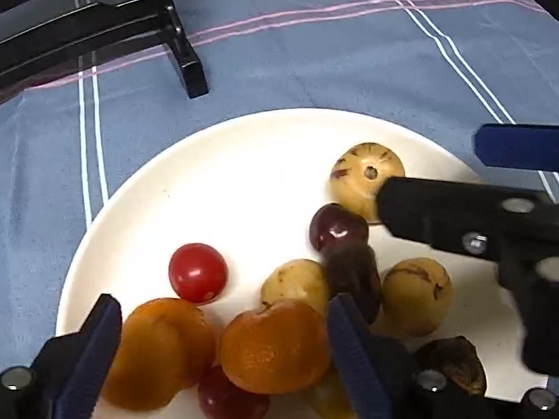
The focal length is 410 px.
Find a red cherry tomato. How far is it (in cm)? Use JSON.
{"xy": [198, 272], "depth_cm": 19.5}
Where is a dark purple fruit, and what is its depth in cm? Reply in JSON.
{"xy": [351, 275], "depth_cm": 16.8}
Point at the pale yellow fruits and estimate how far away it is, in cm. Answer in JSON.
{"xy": [414, 295], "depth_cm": 17.1}
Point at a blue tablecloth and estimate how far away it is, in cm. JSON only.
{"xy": [289, 42], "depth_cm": 32.4}
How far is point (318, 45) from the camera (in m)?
0.317
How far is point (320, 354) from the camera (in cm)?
14.3
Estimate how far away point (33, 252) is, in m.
0.241
